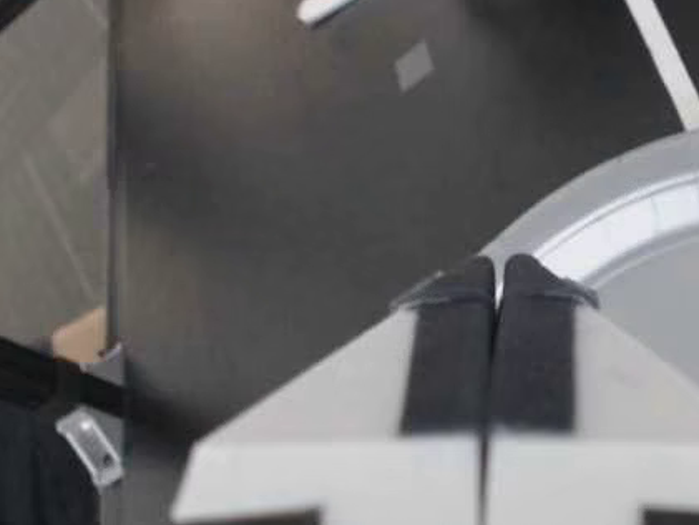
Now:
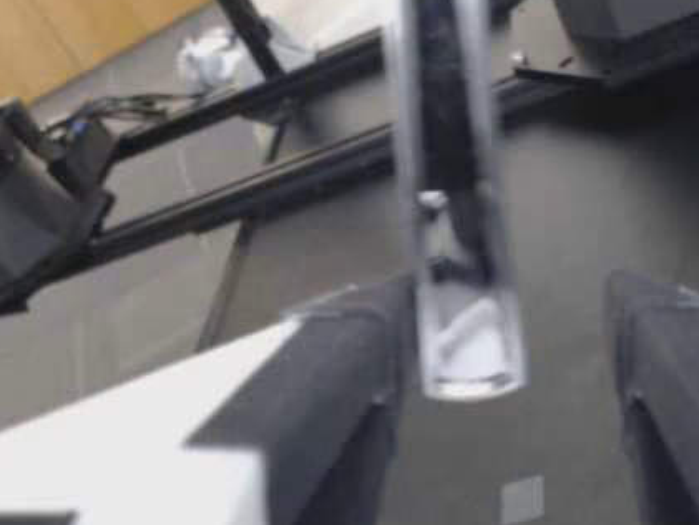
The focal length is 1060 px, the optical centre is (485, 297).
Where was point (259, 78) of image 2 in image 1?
out of view
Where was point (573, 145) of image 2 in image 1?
out of view
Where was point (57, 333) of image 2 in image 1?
[9, 166]
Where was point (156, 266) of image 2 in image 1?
[77, 71]
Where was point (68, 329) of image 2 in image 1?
[19, 159]
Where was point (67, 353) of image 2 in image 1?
[26, 181]
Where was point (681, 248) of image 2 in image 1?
out of view
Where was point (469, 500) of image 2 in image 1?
[370, 85]
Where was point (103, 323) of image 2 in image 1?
[49, 141]
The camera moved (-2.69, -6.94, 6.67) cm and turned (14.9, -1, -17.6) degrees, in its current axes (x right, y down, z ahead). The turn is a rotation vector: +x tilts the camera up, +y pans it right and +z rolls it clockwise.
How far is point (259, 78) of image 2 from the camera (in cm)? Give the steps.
Same point in image 1: out of view, so can't triangulate
Estimated depth ≈ 95.0 cm
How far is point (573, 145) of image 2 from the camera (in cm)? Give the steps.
Same point in image 1: out of view, so can't triangulate
Estimated depth ≈ 66.6 cm
